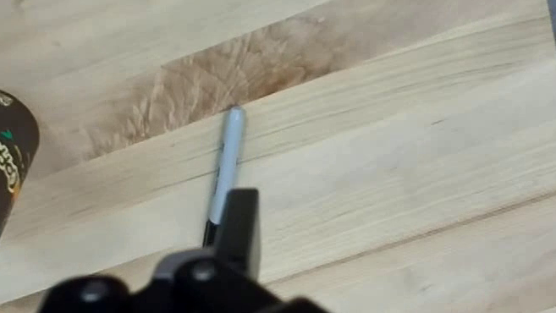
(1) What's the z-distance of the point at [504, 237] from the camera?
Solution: It's about 45.1 cm away.
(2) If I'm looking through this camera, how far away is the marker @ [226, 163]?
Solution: Looks like 41.0 cm.
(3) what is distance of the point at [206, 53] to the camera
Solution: Close to 37.9 cm.
